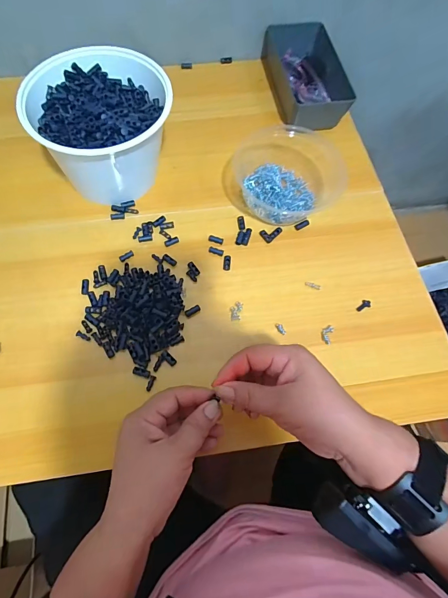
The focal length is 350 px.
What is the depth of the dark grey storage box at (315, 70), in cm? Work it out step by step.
Edges: (279, 24), (328, 129)
True size ≈ 17.8 cm
Apparent size = √((328 − 279)² + (129 − 24)²) = 116 px
Distance = focal length × true size / apparent size = 350 × 17.8 / 116 = 53.7 cm
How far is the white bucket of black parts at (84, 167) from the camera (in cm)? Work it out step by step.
Edges: (103, 45), (103, 205)
True size ≈ 20.2 cm
Apparent size = 205 − 45 = 160 px
Distance = focal length × true size / apparent size = 350 × 20.2 / 160 = 44.2 cm
